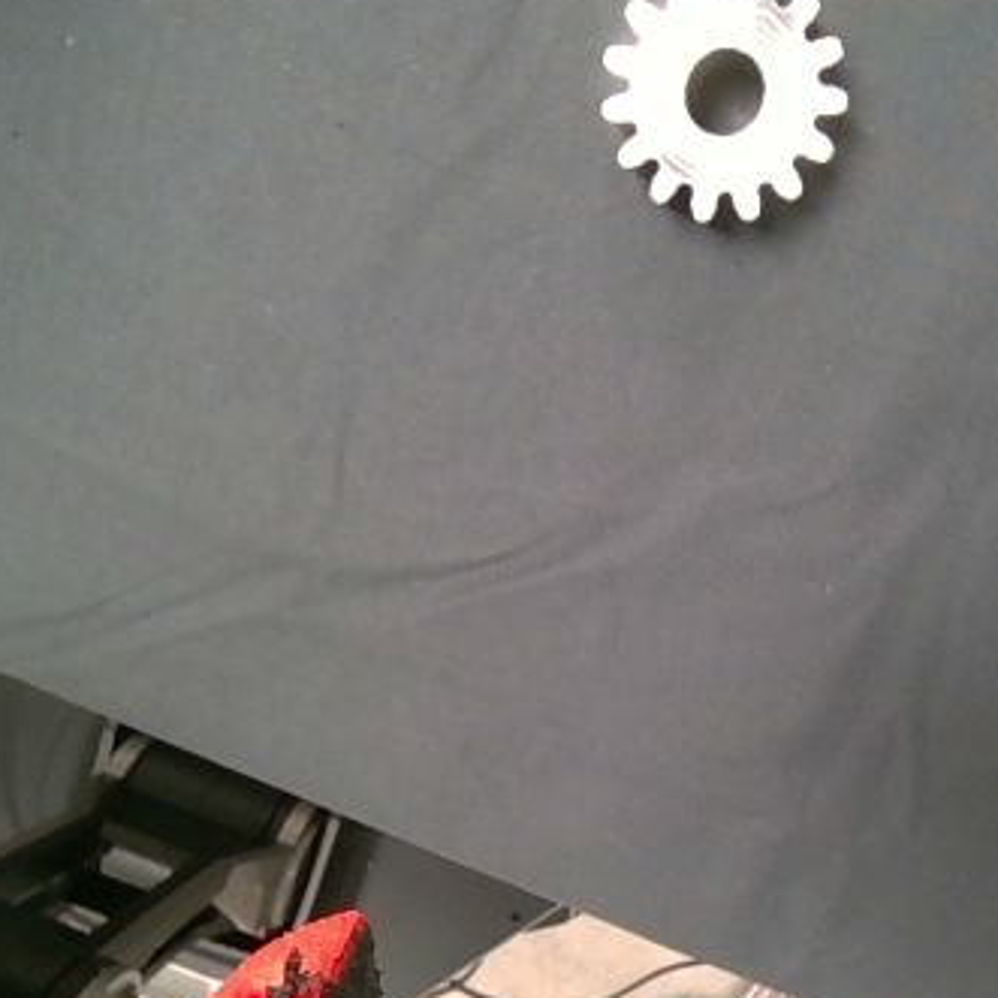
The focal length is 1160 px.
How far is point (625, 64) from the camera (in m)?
0.255
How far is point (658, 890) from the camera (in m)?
0.333
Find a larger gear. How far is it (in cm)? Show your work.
Position in the image: (707, 19)
Endpoints: (632, 131), (834, 36)
Span in pixels = sqrt((834 - 632)**2 + (131 - 36)**2) = 223 px
True span ~ 4.8 cm
Depth = focal length * true span / span in pixels = 1160 * 4.8 / 223 = 25.0 cm
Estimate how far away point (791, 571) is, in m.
0.301
